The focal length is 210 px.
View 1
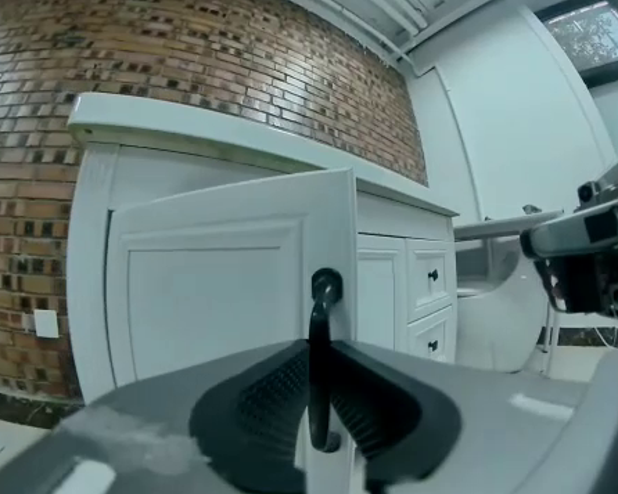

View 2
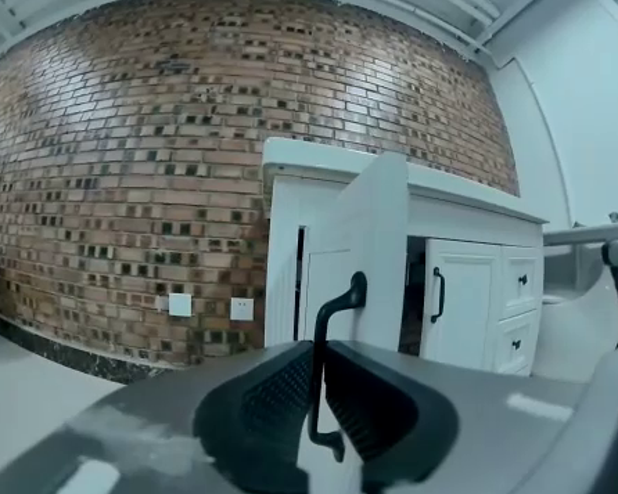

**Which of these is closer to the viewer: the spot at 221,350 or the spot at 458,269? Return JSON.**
{"answer": "spot at 458,269"}

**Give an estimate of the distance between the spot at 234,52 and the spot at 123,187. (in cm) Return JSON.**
{"answer_cm": 85.9}

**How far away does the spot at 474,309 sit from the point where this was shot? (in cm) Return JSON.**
{"answer_cm": 45.5}

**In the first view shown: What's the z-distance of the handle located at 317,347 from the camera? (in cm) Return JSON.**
{"answer_cm": 10.5}

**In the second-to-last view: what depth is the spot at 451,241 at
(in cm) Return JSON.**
{"answer_cm": 68.4}

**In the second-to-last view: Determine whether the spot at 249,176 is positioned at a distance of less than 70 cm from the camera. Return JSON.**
{"answer": true}

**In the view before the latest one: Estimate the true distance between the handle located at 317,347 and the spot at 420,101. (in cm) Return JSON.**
{"answer_cm": 225.1}

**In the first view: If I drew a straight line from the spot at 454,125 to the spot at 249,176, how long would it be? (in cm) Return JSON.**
{"answer_cm": 185.5}

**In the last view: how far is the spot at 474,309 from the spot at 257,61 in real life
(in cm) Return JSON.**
{"answer_cm": 134.1}

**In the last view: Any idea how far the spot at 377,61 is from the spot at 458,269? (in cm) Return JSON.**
{"answer_cm": 125.8}

